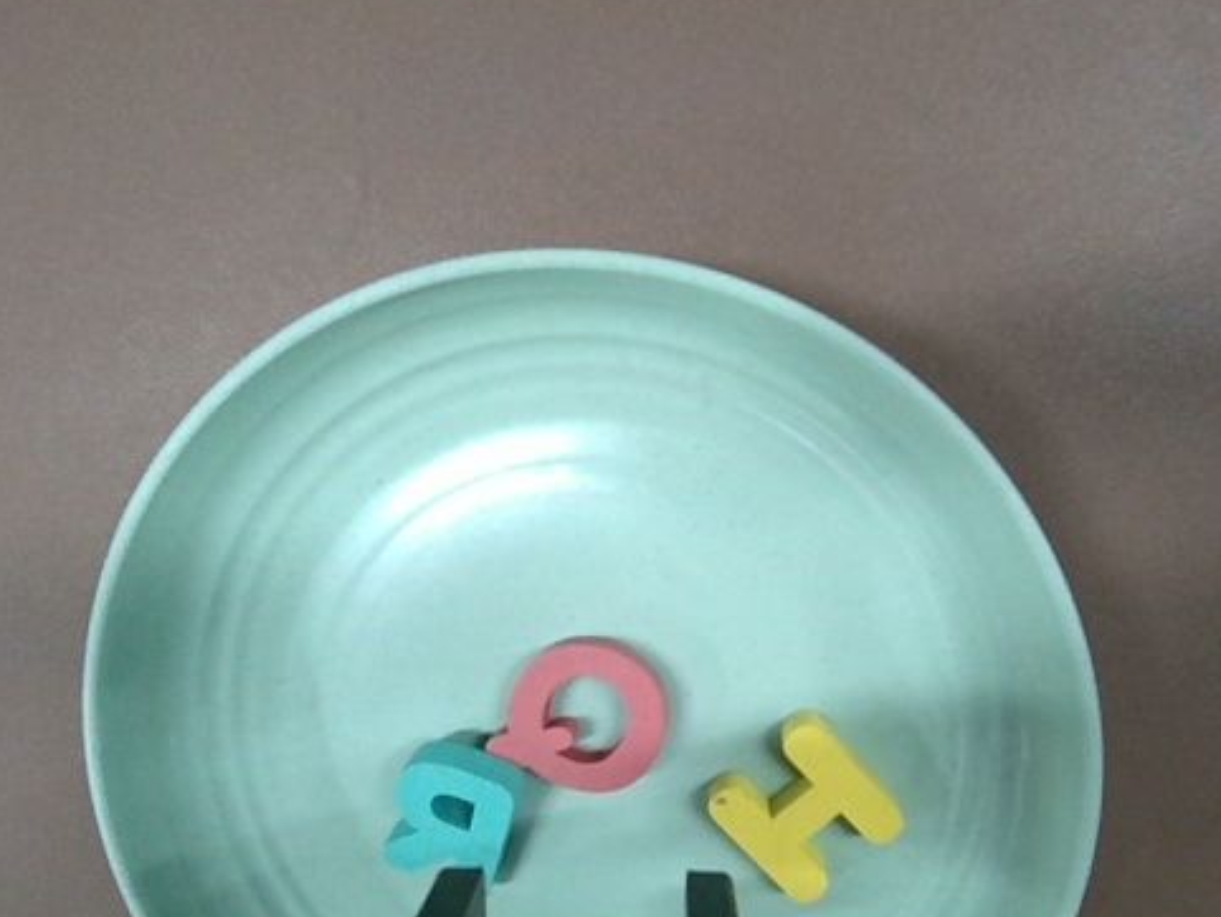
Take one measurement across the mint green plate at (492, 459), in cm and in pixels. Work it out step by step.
Physical size ≈ 18.8 cm
Opposite edges: (93, 632), (1086, 649)
Size in the image = sqrt((1086 - 93)^2 + (649 - 632)^2) = 993 px
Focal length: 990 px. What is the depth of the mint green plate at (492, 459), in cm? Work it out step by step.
Depth = focal length * physical size / size in the image = 990 * 18.8 / 993 = 18.7 cm
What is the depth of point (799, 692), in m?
0.204
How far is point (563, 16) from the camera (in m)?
0.185
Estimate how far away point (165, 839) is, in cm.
21.1
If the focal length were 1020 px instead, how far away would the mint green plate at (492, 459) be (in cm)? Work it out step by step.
Depth = focal length * physical size / size in the image = 1020 * 18.8 / 993 = 19.3 cm
